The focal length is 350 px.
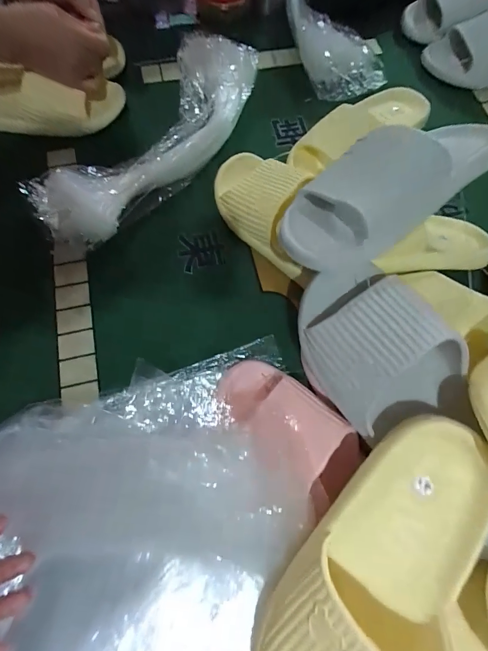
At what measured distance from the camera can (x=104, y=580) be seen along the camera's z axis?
0.299 metres

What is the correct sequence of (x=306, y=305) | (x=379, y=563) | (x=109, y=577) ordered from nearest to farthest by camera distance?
(x=379, y=563)
(x=109, y=577)
(x=306, y=305)

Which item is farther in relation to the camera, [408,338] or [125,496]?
[125,496]

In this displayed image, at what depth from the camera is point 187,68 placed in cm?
55.8

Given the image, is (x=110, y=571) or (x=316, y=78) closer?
(x=110, y=571)

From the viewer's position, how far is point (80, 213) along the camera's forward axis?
0.417 metres

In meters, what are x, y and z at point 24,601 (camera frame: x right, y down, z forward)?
(-0.186, 0.233, 0.297)

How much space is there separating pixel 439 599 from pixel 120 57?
2.431 ft

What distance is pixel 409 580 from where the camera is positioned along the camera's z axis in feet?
0.838

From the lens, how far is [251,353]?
0.395 metres

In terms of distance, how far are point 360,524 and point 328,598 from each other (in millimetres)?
61

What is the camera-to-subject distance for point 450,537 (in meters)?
0.254

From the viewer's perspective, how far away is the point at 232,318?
44.3 cm

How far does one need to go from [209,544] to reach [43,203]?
0.392 meters

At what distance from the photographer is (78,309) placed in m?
0.409

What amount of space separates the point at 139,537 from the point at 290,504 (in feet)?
0.446

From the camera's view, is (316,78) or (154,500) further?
(316,78)

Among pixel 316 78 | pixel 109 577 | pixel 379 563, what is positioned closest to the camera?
pixel 379 563

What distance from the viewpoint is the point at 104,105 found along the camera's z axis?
502mm

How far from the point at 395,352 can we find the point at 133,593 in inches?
11.49

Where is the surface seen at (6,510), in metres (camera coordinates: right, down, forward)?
(-0.212, 0.166, 0.315)

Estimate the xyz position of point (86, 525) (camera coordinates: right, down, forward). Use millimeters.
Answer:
(-138, 175, 309)

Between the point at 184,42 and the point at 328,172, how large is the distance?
0.392m
